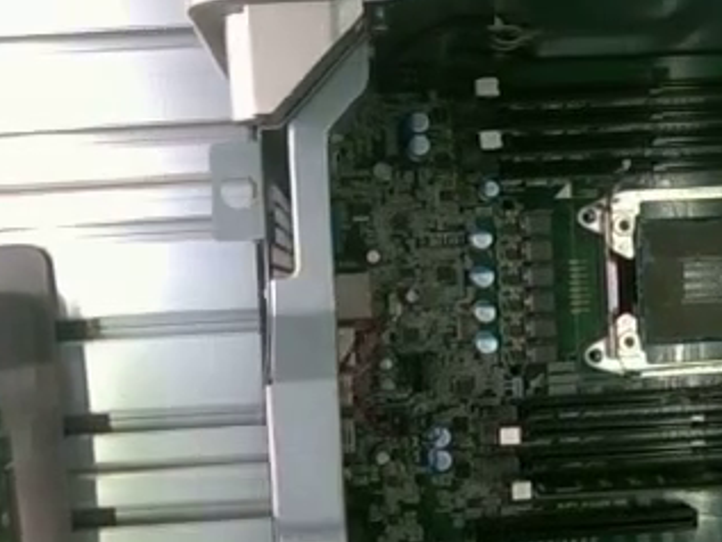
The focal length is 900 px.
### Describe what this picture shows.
The picture shows the inside of a computer case, with a green circuit board on the right and a metal bar and silvery ridged panel on the left.

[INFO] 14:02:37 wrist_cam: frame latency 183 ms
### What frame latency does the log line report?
183 ms

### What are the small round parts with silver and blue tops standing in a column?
They are capacitors.

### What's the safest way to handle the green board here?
Ground yourself against static first and touch it only by its edges.

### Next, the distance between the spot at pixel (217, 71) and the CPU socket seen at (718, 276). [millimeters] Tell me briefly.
Looks like 221 mm.

